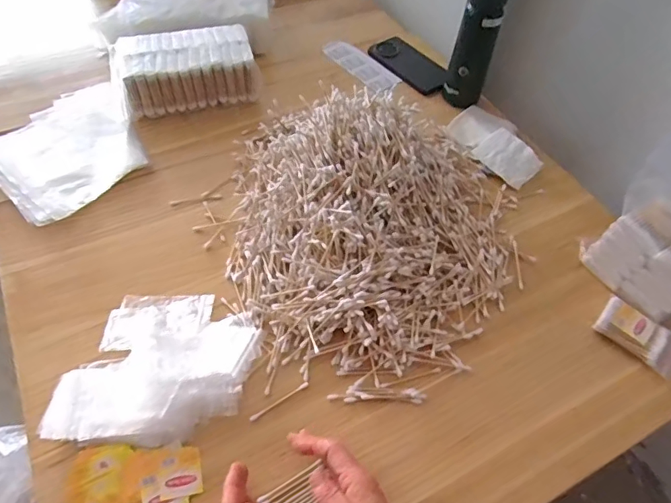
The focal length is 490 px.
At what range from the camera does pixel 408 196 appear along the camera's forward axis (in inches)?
23.42

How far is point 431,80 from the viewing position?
0.767 m

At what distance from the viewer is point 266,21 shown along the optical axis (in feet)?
2.558

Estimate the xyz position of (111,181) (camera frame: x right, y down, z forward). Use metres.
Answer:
(-0.293, -0.092, 0.642)

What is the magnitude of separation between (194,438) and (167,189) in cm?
33.0

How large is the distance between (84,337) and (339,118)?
0.387 m

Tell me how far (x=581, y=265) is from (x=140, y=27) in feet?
2.371

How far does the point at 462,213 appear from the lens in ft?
2.006

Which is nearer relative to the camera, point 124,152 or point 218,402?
point 218,402

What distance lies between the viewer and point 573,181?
2.161 feet

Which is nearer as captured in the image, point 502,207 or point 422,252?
point 422,252

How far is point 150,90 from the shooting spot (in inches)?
27.69

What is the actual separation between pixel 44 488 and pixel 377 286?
363 mm

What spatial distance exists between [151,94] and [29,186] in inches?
8.18

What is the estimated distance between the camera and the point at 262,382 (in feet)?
1.651

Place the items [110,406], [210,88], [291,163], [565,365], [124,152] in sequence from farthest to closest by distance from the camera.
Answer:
1. [210,88]
2. [124,152]
3. [291,163]
4. [565,365]
5. [110,406]

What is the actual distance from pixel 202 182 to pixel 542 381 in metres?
0.480

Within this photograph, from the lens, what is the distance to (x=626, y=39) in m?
0.576

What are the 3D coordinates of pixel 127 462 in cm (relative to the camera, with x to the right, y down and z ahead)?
(-18.9, 19.2, 44.6)

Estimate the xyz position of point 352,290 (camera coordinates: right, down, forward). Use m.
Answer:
(0.019, 0.041, 0.527)

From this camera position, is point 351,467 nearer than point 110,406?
Yes

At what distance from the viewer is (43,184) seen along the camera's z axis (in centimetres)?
63.1

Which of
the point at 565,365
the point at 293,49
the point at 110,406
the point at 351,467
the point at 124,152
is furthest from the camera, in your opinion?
the point at 293,49
